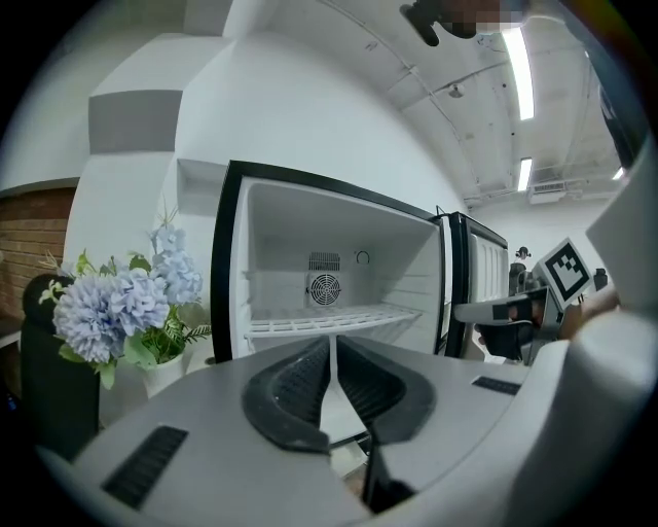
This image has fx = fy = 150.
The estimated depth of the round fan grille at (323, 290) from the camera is 38.0 centimeters.
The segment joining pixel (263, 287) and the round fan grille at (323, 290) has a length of 14.3 centimeters.
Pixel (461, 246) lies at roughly 24.7 centimeters from the camera.
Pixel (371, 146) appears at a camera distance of 90.4 centimeters.
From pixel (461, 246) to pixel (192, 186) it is 85.8 centimeters.
